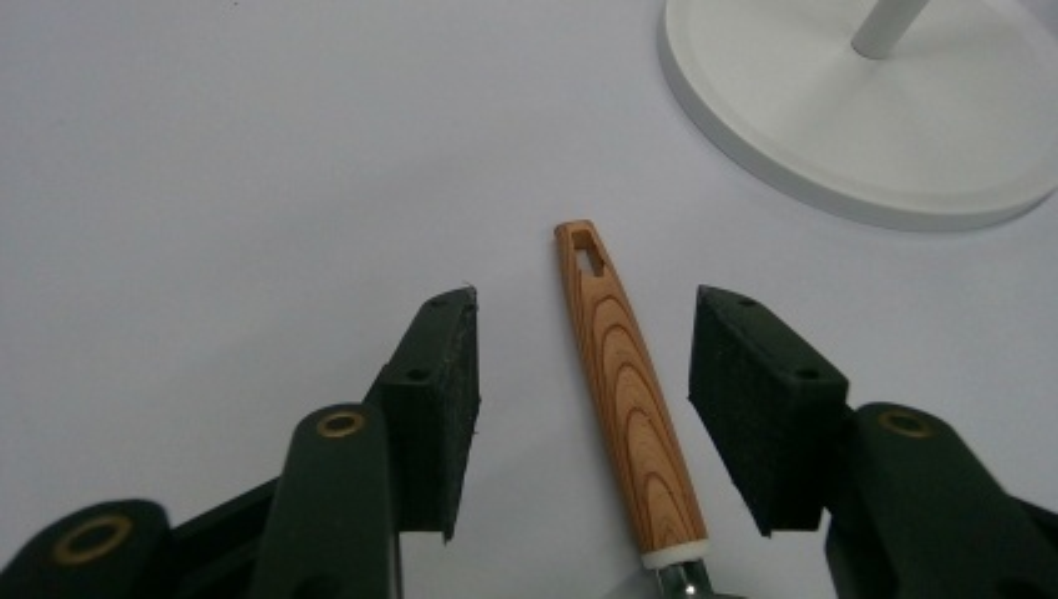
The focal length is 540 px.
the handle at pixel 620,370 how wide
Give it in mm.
about 20 mm
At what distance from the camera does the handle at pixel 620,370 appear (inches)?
about 6.6 in
